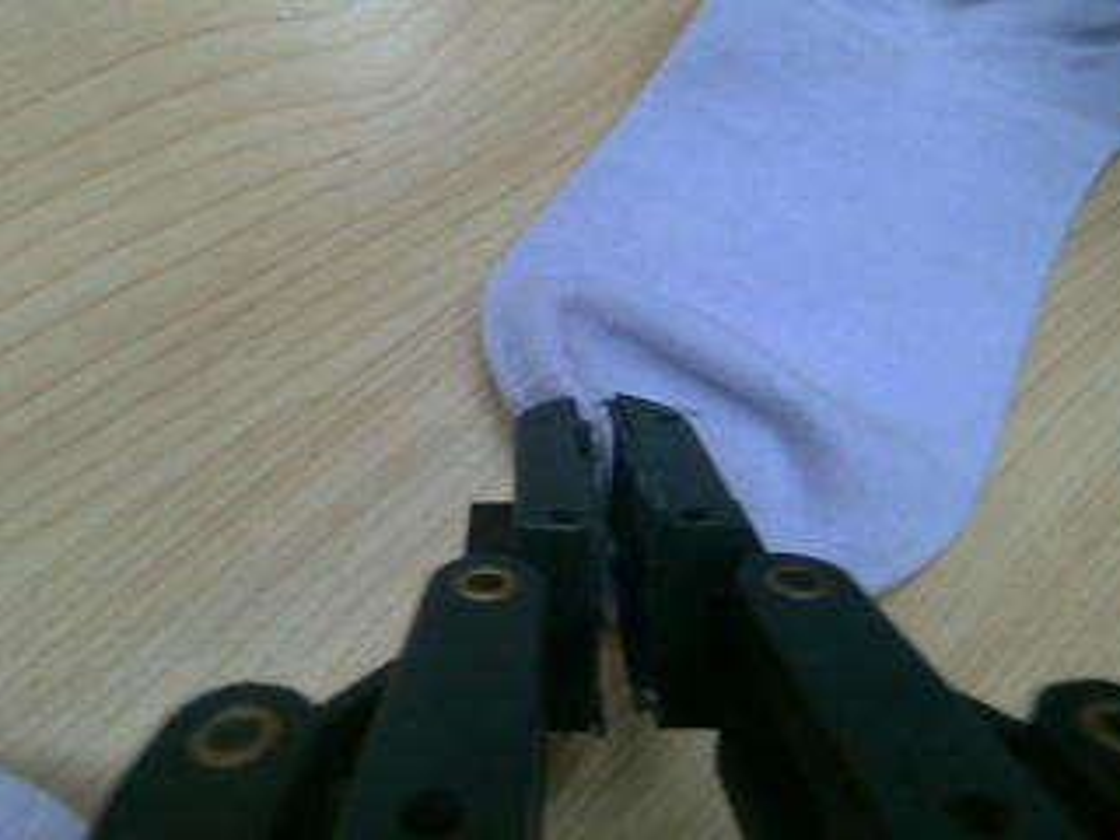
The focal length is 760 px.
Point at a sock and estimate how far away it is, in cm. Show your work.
Position in the image: (855, 246)
Opposite edges: (639, 103), (1039, 298)
Apparent size = √((1039 − 639)² + (298 − 103)²) = 445 px
Physical size ≈ 7.6 cm
Depth = focal length × physical size / apparent size = 760 × 7.6 / 445 = 13.0 cm
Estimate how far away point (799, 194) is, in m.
0.129
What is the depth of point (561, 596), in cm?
7.4
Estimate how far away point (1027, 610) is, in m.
0.111
